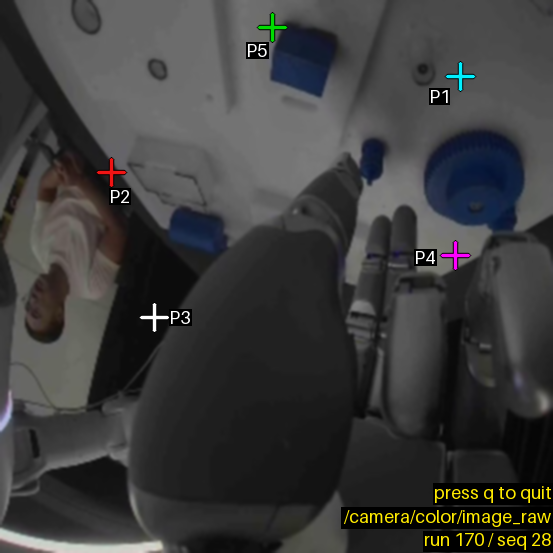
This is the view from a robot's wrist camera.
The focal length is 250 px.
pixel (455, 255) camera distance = 187mm
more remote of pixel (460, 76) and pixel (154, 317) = Pixel (154, 317)
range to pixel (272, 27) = 80mm
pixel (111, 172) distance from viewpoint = 264mm
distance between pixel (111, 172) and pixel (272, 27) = 279mm
